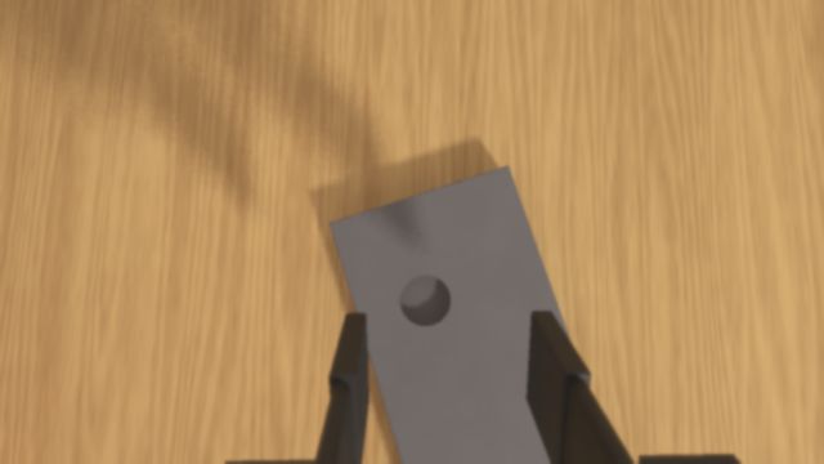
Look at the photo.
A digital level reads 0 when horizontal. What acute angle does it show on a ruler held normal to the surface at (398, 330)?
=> Roughly 90 degrees.
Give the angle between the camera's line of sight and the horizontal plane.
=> Roughly 82 degrees.
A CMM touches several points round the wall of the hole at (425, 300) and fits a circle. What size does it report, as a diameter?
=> Roughly 0.018 metres.
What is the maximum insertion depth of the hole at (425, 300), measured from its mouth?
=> Roughly 0.006 metres.
